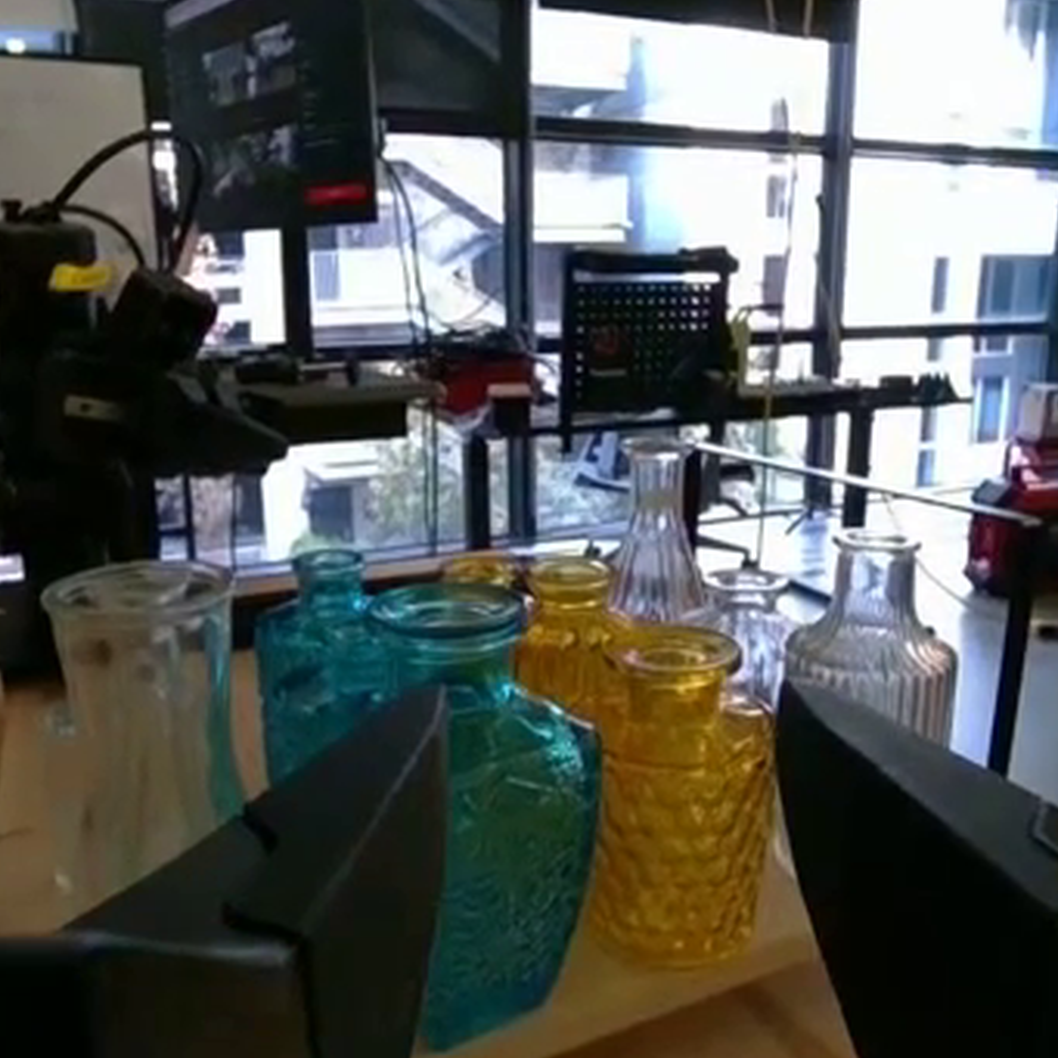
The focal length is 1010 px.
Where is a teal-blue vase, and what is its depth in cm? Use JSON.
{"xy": [451, 625], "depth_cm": 27.1}
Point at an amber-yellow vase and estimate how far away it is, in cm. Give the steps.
Pixel: (684, 805)
Opposite edges: (673, 965), (698, 631)
Size in the image = sqrt((698 - 673)**2 + (965 - 631)**2) = 335 px
Physical size ~ 10.8 cm
Distance from the camera = focal length * physical size / size in the image = 1010 * 10.8 / 335 = 32.6 cm
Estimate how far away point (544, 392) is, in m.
2.68
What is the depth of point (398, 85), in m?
3.42
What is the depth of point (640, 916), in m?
0.32
